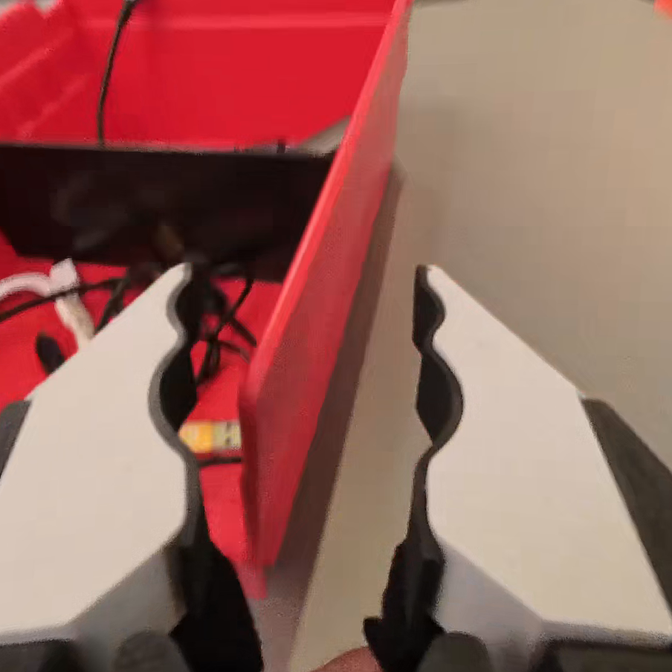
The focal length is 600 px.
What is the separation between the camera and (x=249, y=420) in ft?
0.422

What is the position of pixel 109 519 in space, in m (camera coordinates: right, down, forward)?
(-0.028, 0.023, 0.072)

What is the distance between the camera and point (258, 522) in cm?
15.1

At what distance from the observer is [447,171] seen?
1.163 ft

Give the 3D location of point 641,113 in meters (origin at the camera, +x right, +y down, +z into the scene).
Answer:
(0.191, -0.140, 0.383)

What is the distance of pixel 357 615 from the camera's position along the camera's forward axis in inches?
7.34

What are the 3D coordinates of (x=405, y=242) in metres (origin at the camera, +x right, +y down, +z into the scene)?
(0.035, -0.048, 0.311)

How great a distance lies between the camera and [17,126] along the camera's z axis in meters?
0.312

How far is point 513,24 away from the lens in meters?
0.500

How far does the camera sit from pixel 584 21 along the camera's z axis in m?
0.491

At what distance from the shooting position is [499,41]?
480mm

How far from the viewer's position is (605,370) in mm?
246
